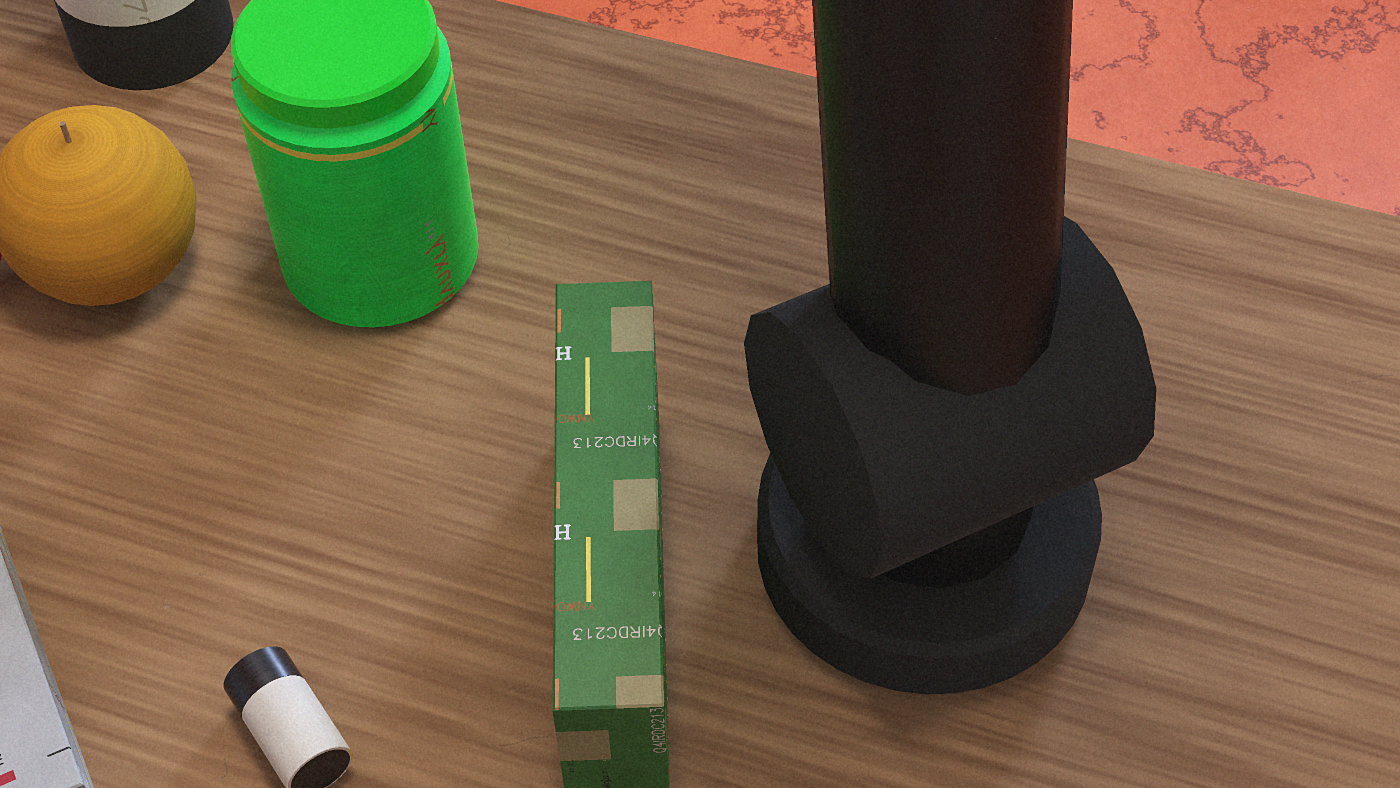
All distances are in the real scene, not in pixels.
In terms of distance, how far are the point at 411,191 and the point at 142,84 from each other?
21.4cm

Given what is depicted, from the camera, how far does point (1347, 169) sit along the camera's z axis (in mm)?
1809

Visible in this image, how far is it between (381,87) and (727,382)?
0.189 metres

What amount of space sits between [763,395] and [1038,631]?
131mm

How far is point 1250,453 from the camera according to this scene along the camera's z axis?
82.5 centimetres

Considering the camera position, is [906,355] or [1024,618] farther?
[1024,618]

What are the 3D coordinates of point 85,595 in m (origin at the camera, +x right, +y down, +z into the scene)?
(-0.236, 0.077, 0.793)

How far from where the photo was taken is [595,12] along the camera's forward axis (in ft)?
6.367

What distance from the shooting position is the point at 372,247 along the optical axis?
0.822 m

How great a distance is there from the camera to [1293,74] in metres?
1.879

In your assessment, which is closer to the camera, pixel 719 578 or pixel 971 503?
pixel 971 503

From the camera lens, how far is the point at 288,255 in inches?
33.25

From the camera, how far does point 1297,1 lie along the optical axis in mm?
1936

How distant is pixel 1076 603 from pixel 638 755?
0.179 m

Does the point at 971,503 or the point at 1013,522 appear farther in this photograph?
the point at 1013,522

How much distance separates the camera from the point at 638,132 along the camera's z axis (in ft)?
3.065

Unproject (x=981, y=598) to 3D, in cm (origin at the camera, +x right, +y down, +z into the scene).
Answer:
(10.2, 7.4, 74.6)
